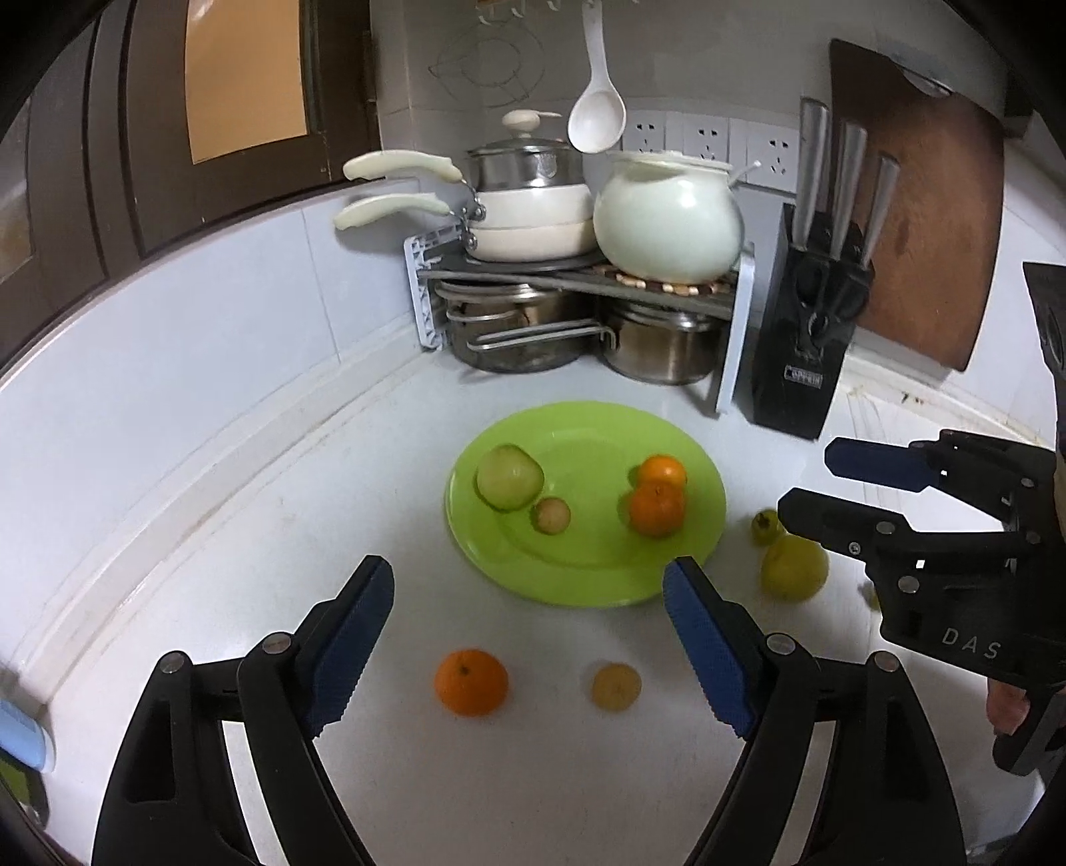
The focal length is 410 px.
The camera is 24.4 centimeters above the counter.
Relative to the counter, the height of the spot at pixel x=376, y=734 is 0.0 centimeters.
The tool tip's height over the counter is 13.4 centimeters.
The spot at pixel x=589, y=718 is 0.0 centimeters above the counter.
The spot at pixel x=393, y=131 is 32.8 centimeters above the counter.
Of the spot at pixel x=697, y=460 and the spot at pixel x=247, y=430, the spot at pixel x=247, y=430 is higher.
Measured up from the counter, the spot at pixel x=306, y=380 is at 5.3 centimeters.
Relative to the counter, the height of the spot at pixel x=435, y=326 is 4.1 centimeters.
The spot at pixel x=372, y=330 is 6.3 centimeters above the counter.
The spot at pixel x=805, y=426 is 1.7 centimeters above the counter.
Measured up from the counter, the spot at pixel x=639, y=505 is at 3.2 centimeters.
